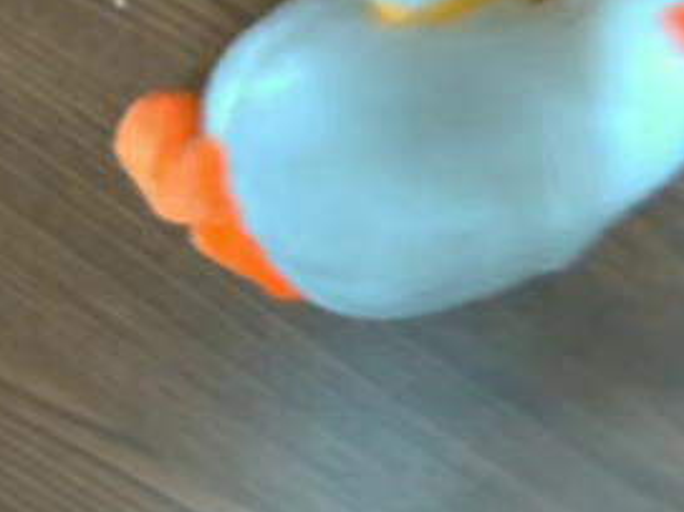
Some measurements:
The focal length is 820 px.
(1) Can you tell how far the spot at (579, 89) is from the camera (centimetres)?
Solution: 15.5
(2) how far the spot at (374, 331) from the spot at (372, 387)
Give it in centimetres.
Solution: 1.8
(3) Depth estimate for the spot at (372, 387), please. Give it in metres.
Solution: 0.242
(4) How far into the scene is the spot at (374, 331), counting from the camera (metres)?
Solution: 0.237
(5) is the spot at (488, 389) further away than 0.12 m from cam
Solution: yes
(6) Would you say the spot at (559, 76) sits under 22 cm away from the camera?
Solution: yes
